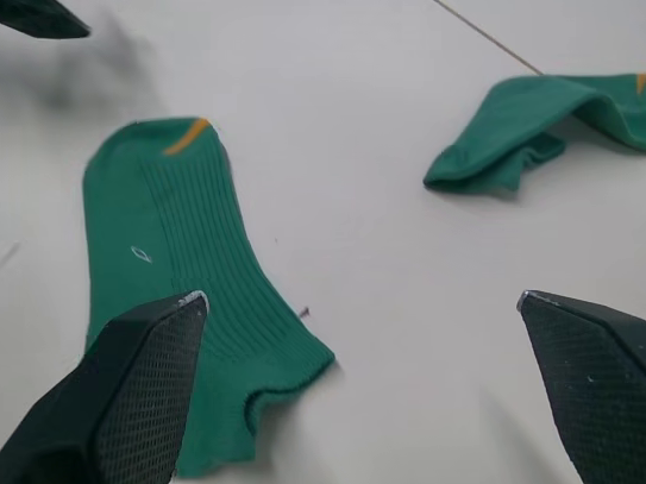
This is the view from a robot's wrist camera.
Seen from the camera, of the spot at (208, 282) and the spot at (164, 362) the further one is the spot at (208, 282).
The spot at (164, 362) and the spot at (148, 52) are 0.324 meters apart.
Measured point to point, the spot at (440, 202) and the spot at (208, 282) are 0.120 meters apart.
The distance from the spot at (559, 413) to the spot at (114, 384) is 0.077 meters.
The spot at (258, 287) has a depth from the camera of 0.203 meters.
Out of the spot at (148, 52) and the spot at (559, 413), the one further from the camera is the spot at (148, 52).
The distance between the camera and the spot at (114, 384) comes out to 0.062 meters.
In this image, the depth of the spot at (440, 202) is roughly 0.235 meters.
